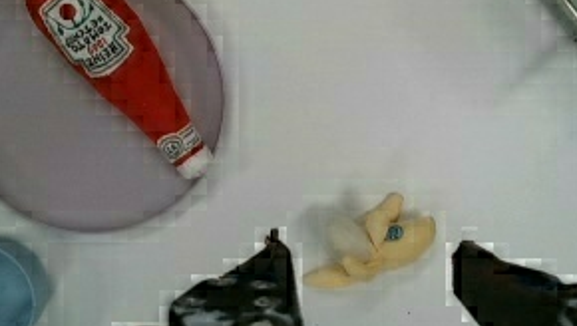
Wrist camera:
(1) At what distance from the camera does the point at (x=192, y=84) appear (inches)?
Solution: 22.5 inches
(2) Estimate depth: the point at (x=66, y=239). Report lengths in inches.
Solution: 22.3 inches
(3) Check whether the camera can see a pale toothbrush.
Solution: no
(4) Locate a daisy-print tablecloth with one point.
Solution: I don't see the daisy-print tablecloth anywhere in the frame.
